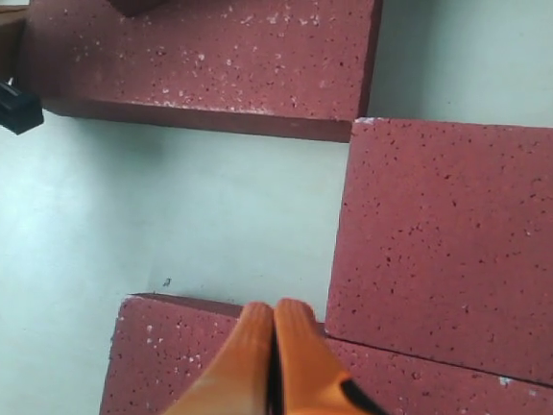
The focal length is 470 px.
I want to know how far the paved bricks at 462,251 is from the camera.
(A) 104.1 cm (B) 23.5 cm (C) 38.5 cm (D) 63.3 cm
B
To grab the paved bricks at 462,251, do I steer left or right?
(A) right (B) left
A
